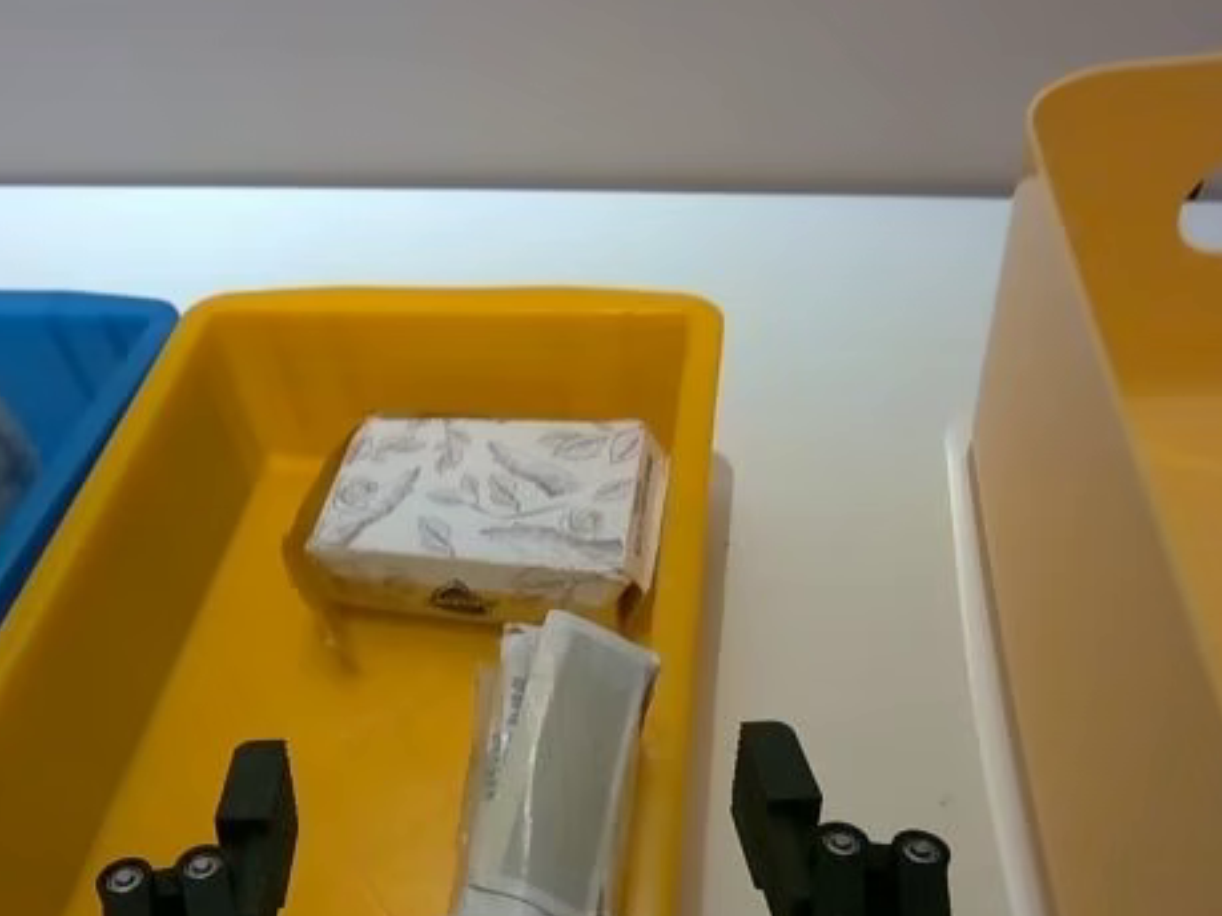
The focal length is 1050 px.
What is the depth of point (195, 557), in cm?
34.5
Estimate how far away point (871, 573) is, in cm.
33.5
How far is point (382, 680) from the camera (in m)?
0.32
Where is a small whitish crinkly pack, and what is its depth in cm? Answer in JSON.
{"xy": [552, 792], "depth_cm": 17.4}
